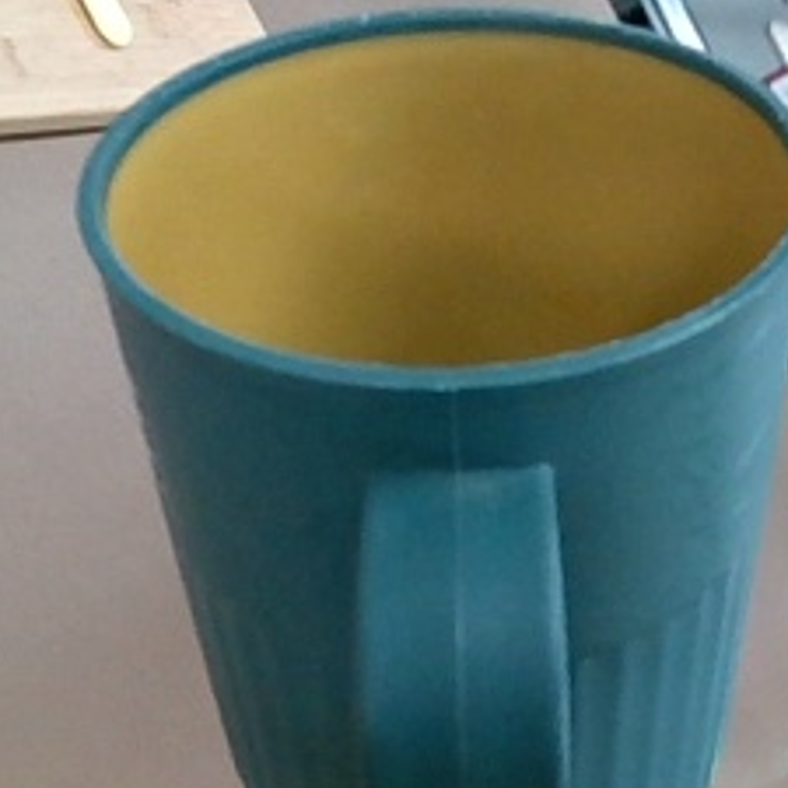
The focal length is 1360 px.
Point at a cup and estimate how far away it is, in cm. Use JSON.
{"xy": [453, 271], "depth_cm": 19.2}
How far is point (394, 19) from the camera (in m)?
0.174
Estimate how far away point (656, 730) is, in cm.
15.7
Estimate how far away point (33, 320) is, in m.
0.515
